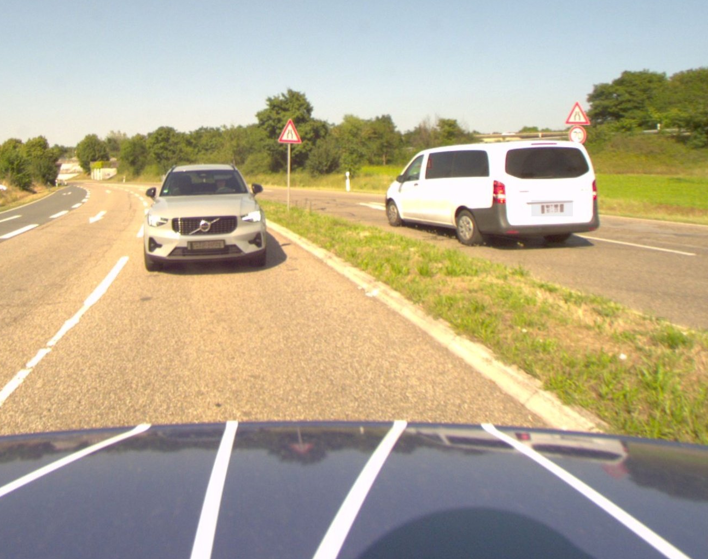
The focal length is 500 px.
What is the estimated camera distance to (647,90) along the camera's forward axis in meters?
88.5

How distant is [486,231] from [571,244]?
1408 millimetres

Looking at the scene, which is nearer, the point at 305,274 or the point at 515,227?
the point at 305,274

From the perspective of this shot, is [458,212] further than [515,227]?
Yes

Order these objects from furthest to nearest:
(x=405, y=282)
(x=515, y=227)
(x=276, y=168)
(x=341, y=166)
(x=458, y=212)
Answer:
(x=276, y=168) > (x=341, y=166) > (x=458, y=212) > (x=515, y=227) > (x=405, y=282)

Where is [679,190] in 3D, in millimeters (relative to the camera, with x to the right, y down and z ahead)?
(15411, -4760, 28752)

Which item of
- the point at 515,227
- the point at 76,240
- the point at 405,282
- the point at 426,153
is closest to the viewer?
the point at 405,282

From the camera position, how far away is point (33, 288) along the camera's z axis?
661 centimetres

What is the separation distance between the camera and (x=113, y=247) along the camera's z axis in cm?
1017

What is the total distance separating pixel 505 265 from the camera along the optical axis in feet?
28.8

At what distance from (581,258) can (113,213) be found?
631 inches

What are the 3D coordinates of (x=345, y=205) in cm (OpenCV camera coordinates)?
(-47, -302, 2078)

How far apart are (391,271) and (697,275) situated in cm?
426

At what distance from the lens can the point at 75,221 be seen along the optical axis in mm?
15700

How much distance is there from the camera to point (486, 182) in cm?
900

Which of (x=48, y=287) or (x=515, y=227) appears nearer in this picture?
(x=48, y=287)

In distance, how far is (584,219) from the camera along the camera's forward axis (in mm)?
8086

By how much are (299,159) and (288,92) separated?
672 centimetres

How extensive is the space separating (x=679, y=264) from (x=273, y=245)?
6664 millimetres

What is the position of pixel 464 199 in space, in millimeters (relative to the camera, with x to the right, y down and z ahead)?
(1856, -1478, 9541)

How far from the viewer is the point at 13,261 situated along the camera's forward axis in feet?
27.9

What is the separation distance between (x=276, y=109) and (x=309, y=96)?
11.9 ft

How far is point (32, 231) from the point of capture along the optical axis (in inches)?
510
